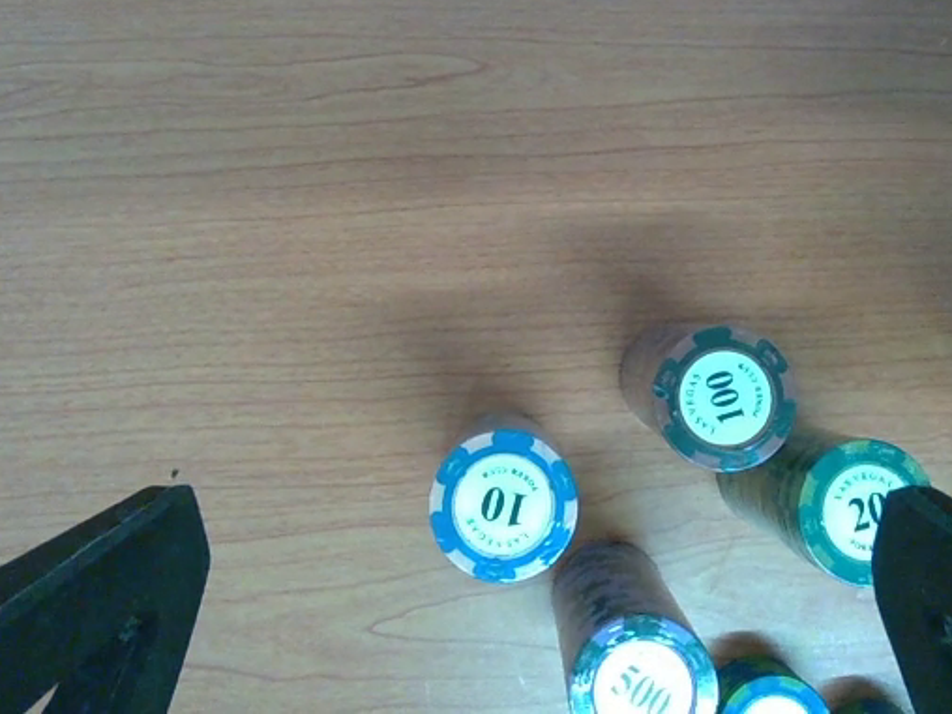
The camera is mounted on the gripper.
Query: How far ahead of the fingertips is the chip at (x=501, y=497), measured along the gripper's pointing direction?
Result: In the pointing direction, the distance still to close between the jaws and the chip at (x=501, y=497) is 7.9 centimetres.
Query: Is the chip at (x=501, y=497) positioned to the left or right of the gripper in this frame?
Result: In the photo, the chip at (x=501, y=497) is found to the left of the gripper.
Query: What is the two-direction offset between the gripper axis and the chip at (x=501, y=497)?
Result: Aligning the claw with the chip at (x=501, y=497) in the gripper's frame takes 1.0 centimetres left and 6.6 centimetres down.
